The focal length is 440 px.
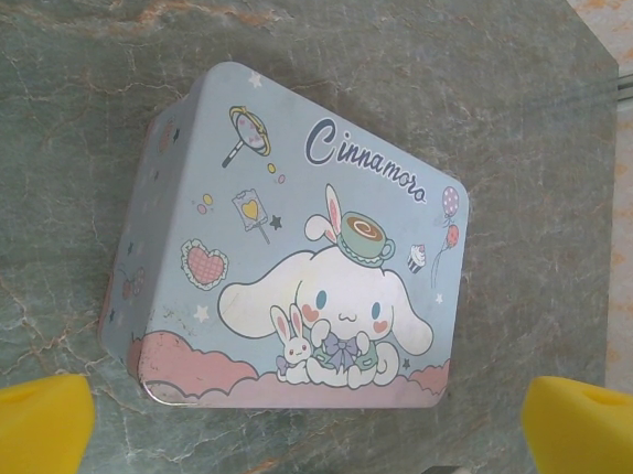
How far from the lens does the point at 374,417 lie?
0.314 meters

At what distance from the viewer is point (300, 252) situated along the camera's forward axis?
0.182 meters

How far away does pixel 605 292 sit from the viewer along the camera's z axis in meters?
0.599

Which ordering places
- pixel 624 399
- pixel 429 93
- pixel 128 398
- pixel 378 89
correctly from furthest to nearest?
1. pixel 429 93
2. pixel 378 89
3. pixel 128 398
4. pixel 624 399

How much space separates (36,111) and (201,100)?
0.087m

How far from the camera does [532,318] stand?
18.38 inches

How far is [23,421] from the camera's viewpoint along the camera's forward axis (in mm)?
71

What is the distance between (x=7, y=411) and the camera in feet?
0.235

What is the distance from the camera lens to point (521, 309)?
0.452 meters

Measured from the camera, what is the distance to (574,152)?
1.791 feet

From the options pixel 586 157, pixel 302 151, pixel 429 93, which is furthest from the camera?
pixel 586 157

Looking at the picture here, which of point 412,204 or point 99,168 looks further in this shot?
point 412,204

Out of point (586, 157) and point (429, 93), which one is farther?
point (586, 157)

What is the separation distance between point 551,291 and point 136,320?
1.568 feet

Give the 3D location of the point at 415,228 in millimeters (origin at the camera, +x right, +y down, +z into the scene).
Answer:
(51, -4, 229)

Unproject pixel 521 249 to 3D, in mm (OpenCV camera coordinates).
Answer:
(212, 13, 455)

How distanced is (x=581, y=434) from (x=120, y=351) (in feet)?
0.480

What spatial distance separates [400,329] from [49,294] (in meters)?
0.166

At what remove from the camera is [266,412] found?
0.842 feet

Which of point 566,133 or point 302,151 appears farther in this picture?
point 566,133

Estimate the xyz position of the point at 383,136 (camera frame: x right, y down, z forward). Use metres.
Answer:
(0.050, -0.076, 0.326)

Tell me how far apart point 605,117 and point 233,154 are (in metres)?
0.646

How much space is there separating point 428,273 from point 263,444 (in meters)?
0.140
